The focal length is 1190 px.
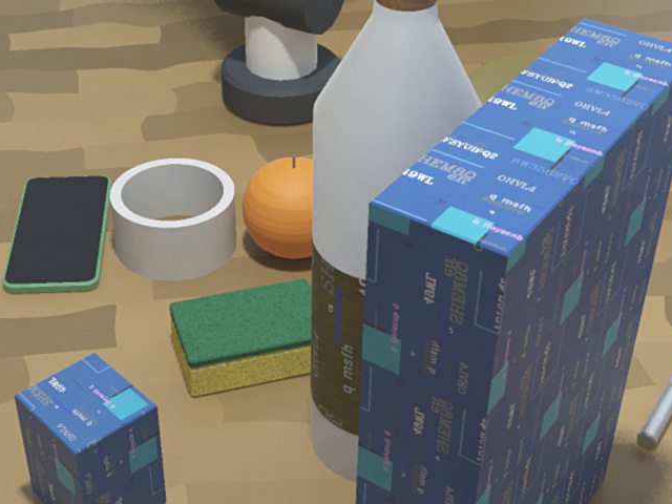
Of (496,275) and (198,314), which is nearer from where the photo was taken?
(496,275)

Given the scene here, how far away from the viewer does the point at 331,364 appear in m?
0.674

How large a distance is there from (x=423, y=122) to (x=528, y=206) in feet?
0.452

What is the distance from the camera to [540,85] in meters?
0.523

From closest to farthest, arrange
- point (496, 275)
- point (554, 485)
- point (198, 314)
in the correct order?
point (496, 275), point (554, 485), point (198, 314)

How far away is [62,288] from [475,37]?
53.6 centimetres

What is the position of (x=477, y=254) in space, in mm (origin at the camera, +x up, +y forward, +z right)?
(-1, 431, 51)

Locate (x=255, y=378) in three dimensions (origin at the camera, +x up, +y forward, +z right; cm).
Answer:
(-8.3, 77.9, -5.3)

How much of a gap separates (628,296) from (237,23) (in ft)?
2.302

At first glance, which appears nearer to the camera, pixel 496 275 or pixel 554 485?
pixel 496 275

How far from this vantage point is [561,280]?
1.612ft

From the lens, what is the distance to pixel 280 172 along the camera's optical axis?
2.824 ft

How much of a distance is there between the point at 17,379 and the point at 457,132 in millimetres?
414

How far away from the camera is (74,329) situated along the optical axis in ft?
2.705

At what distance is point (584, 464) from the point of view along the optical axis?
659mm

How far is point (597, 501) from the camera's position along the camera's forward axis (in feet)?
2.328

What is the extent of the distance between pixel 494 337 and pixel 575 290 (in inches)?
3.29

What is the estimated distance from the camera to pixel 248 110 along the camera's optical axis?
1.045 metres

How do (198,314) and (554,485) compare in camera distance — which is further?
(198,314)

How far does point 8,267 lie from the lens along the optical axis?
0.866 metres

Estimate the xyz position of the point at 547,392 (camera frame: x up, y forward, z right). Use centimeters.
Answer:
(-6.3, 53.6, 9.5)

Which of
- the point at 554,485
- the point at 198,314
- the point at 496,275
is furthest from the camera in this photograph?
the point at 198,314

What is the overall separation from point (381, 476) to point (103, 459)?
18.6 centimetres
